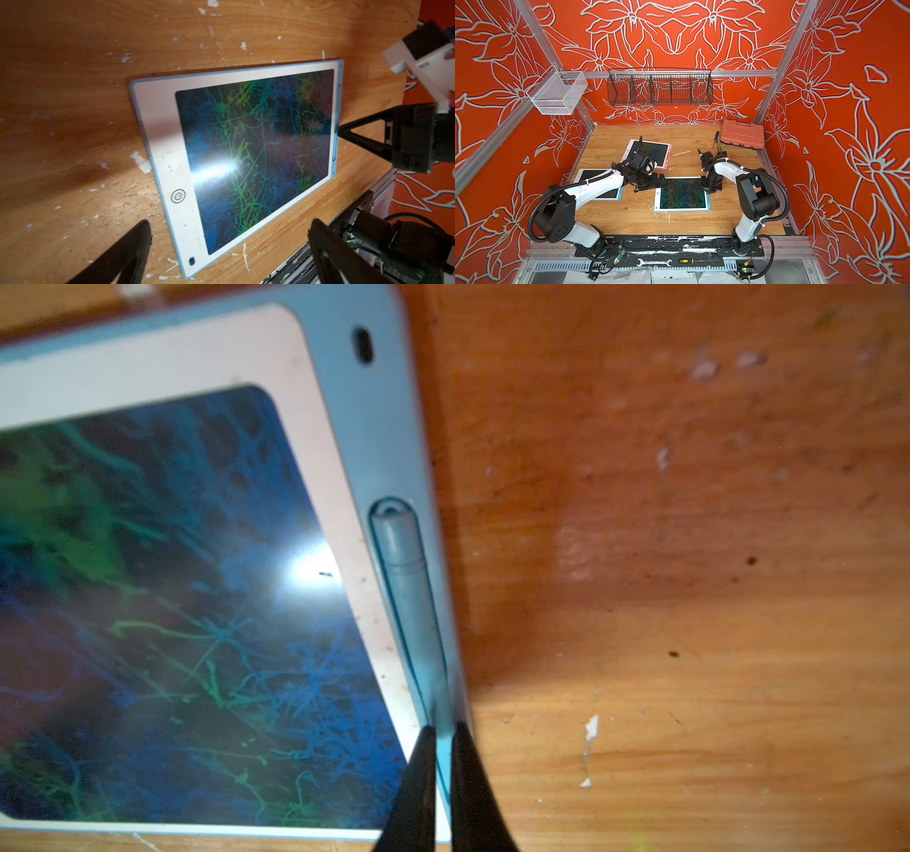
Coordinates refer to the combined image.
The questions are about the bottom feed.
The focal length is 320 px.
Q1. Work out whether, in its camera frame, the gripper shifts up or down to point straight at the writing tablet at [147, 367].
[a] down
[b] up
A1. b

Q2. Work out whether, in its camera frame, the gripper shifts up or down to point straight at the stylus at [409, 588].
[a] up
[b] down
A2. a

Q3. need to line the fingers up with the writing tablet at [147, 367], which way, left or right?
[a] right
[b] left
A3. b

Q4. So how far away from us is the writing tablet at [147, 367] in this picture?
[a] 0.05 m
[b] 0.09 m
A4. a

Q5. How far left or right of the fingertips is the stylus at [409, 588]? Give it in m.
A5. Left 0.01 m.

